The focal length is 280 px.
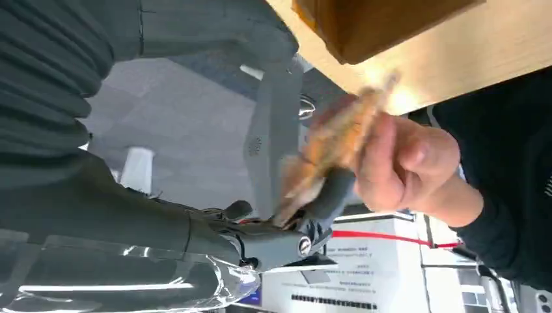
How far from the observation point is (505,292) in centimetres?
158.6

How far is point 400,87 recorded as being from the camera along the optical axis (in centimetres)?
45.5

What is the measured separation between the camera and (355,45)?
19.4 cm

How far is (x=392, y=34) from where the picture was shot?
0.590ft

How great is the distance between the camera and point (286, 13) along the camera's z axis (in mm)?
315

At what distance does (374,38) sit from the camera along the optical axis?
187 mm
